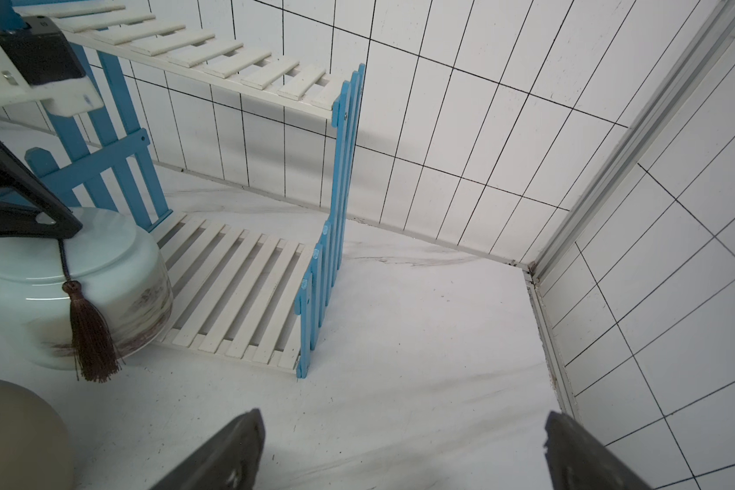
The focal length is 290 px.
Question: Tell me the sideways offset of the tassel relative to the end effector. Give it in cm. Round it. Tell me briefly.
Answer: My estimate is 28 centimeters left.

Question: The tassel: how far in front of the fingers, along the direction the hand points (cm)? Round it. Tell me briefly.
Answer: 14 centimeters.

